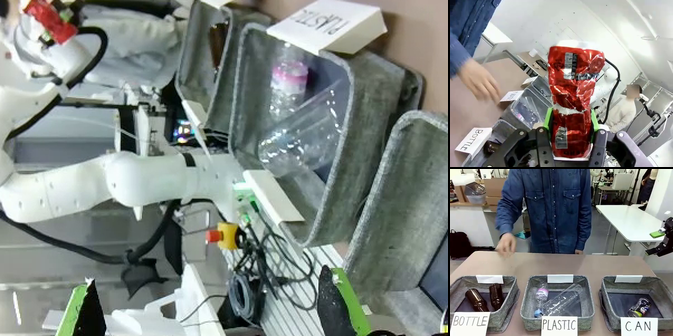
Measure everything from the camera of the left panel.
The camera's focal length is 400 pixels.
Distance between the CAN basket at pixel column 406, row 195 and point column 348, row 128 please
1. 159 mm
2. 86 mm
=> 2. 86 mm
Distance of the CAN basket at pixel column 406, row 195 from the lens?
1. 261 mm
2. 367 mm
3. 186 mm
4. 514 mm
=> 2. 367 mm
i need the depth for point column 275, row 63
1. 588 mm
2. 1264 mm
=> 1. 588 mm
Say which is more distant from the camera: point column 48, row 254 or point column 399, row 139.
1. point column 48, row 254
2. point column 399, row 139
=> 1. point column 48, row 254
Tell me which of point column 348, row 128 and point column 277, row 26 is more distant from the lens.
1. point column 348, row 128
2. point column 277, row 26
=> 2. point column 277, row 26
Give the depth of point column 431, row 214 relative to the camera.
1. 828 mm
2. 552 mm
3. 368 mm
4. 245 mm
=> 3. 368 mm
